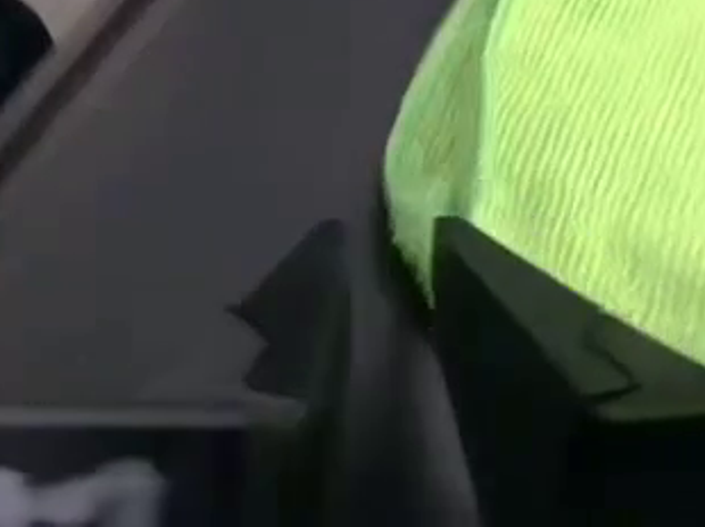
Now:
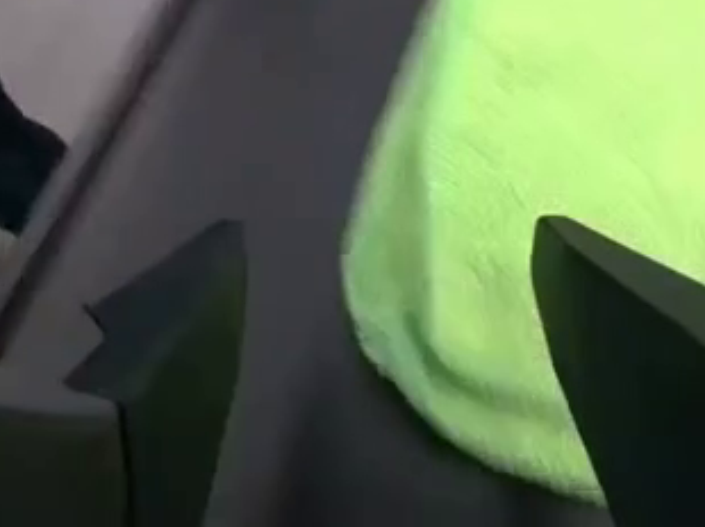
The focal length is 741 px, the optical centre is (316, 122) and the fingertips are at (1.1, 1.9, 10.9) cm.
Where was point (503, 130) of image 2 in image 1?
[563, 63]
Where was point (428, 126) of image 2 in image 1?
[489, 44]
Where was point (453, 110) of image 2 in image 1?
[516, 33]
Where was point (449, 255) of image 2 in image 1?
[496, 169]
